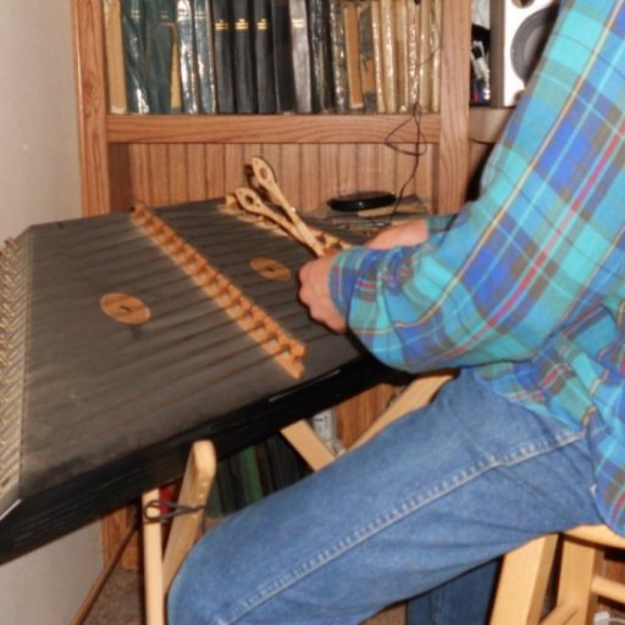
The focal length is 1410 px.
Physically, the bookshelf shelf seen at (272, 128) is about 0.71 m in length.
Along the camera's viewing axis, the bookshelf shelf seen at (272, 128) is 3.03 m out.
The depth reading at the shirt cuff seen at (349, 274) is 2.12 m.
